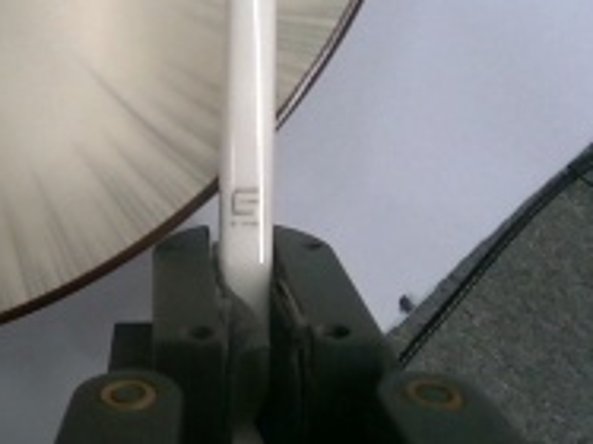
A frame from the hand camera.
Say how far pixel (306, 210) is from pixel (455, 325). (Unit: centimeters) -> Close to 80.8 centimeters.
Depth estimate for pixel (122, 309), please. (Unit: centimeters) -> Pixel (122, 309) sits about 12.4 centimeters away.
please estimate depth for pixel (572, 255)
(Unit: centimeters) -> It's roughly 94.4 centimeters from the lens.
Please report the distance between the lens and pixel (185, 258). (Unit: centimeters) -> The camera is 9.1 centimeters from pixel (185, 258).
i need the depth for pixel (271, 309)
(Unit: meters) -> The depth is 0.090 meters.
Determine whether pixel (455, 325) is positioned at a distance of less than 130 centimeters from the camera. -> yes
